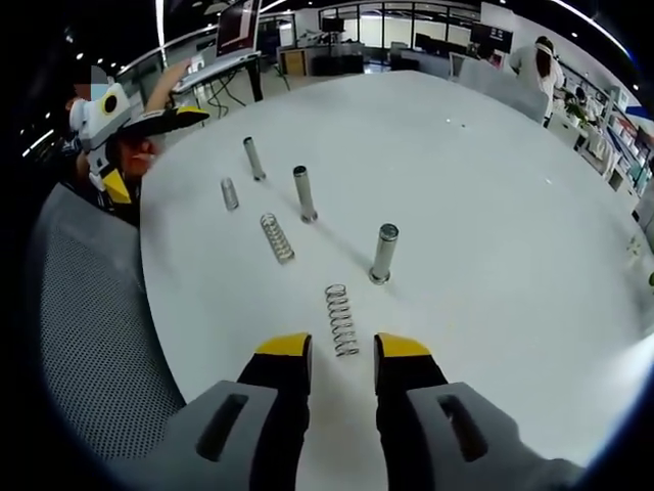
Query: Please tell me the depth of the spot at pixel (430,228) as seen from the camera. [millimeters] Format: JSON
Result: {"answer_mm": 195}
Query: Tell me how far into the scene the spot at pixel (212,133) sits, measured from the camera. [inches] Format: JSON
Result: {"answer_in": 15.7}
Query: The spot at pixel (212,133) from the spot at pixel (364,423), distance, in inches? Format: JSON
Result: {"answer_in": 22.2}
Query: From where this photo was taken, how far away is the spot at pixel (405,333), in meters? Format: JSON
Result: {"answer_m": 0.139}
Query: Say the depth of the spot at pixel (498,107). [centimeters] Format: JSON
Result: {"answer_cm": 53.7}
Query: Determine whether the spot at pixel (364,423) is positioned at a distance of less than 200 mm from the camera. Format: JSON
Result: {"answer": true}
